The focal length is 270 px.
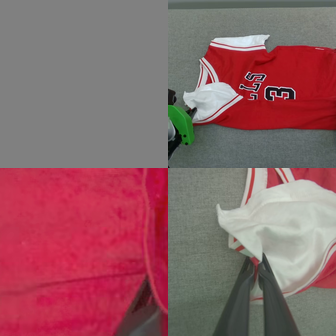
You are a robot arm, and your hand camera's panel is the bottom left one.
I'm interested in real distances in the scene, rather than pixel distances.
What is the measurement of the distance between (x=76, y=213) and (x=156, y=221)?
3.2 centimetres

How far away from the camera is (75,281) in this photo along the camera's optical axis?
0.365 feet

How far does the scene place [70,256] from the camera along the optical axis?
110 millimetres

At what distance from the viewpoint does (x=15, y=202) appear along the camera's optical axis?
4.73 inches

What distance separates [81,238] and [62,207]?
1.4 centimetres

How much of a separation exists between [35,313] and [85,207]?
5.0cm

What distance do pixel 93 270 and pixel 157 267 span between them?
0.088ft

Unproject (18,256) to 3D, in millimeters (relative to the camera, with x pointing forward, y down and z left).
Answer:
(123, 2, 25)

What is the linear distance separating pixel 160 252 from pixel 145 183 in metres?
0.02

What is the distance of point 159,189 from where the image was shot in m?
0.09

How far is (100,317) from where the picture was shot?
0.353 ft

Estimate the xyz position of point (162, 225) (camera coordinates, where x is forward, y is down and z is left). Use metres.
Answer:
(0.087, -0.009, -0.025)

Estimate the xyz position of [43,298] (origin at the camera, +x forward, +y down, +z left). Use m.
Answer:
(0.121, 0.019, 0.015)

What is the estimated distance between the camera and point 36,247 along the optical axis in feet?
0.39

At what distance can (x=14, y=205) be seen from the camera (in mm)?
121

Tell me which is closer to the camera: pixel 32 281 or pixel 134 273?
pixel 134 273

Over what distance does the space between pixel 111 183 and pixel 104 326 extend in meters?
0.05

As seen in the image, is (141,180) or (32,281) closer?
(141,180)

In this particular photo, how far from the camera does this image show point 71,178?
10.6 cm

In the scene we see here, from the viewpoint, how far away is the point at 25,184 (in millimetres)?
117
